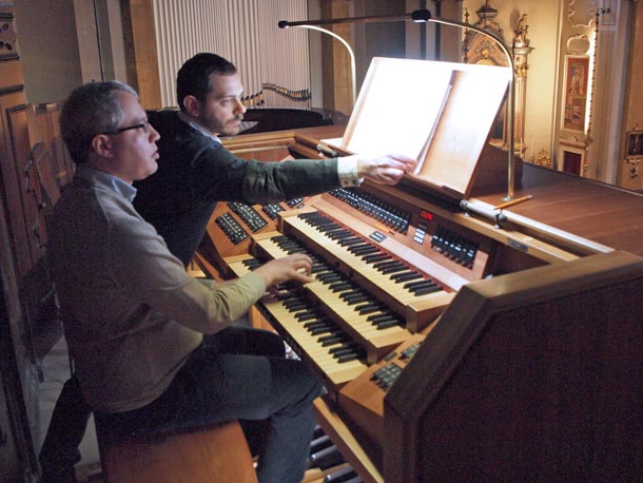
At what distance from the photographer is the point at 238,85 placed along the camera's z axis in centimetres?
265

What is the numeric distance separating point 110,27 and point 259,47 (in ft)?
6.53

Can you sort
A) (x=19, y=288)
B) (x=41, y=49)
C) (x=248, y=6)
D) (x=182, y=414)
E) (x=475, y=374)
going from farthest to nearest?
(x=248, y=6) > (x=41, y=49) > (x=19, y=288) > (x=182, y=414) > (x=475, y=374)

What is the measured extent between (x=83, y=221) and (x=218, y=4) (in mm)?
5635

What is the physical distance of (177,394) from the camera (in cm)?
198

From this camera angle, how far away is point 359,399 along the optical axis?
1974 millimetres

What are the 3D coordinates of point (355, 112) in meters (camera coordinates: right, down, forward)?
(0.15, -0.56, 3.02)

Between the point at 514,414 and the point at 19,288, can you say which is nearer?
the point at 514,414

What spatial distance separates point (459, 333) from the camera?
154 centimetres

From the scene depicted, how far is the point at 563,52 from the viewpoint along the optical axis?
1262cm

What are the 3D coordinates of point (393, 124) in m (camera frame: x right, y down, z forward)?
(0.28, -0.46, 2.73)

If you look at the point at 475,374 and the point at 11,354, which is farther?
the point at 11,354

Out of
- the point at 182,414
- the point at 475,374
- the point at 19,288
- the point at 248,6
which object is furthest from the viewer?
the point at 248,6

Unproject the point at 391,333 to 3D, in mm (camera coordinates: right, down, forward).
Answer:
(227, 299, 2239)

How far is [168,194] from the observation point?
101 inches

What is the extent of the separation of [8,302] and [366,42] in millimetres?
7592

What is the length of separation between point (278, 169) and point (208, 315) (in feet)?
2.52

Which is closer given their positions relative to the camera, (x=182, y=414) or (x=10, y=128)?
(x=182, y=414)

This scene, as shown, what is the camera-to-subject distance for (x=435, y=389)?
1.55 metres

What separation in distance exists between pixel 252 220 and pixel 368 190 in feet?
2.31

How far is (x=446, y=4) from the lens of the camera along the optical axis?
30.7ft

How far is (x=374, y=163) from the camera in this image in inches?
95.7

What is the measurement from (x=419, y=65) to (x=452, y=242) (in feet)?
2.55
